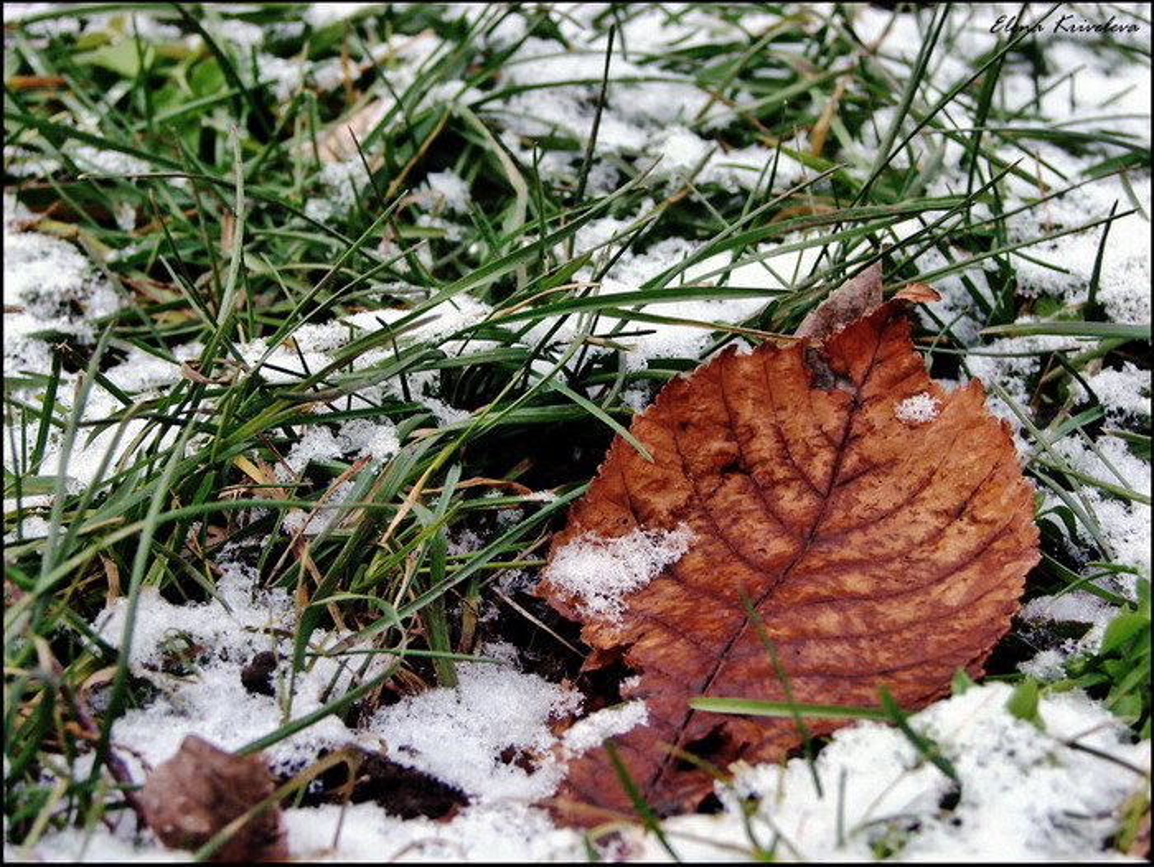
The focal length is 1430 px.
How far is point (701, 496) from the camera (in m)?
0.21
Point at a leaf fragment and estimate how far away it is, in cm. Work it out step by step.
Pixel: (800, 551)
Endpoints: (558, 808), (973, 383)
Span in the image = √((973 − 558)² + (808 − 383)²) = 594 px
Actual span ≈ 8.5 cm
Distance from the camera = focal length × actual span / span in the image = 1430 × 8.5 / 594 = 20.5 cm
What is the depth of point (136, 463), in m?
0.21
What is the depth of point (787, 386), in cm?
21.6
